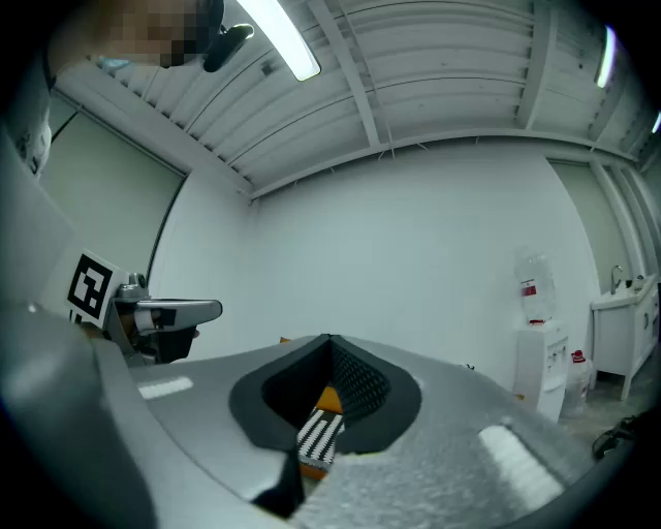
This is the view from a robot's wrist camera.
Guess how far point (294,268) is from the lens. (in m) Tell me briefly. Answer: It's about 1.492 m away.
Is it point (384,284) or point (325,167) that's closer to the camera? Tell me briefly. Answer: Point (384,284) is closer.
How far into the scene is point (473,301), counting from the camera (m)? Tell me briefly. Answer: Depth: 0.813 m.
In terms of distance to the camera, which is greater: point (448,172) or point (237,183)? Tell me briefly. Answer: I'd go with point (237,183).
